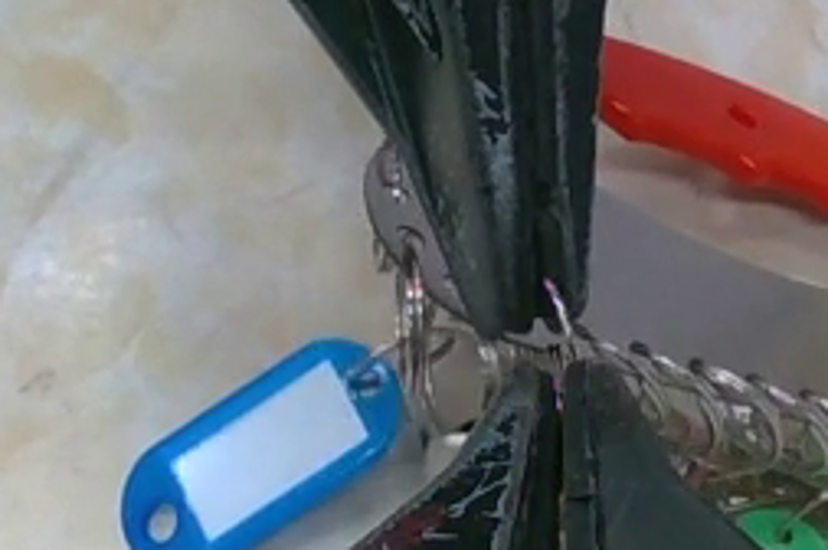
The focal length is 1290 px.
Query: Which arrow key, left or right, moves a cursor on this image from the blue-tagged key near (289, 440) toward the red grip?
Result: right
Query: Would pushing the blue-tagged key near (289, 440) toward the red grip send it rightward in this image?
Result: yes
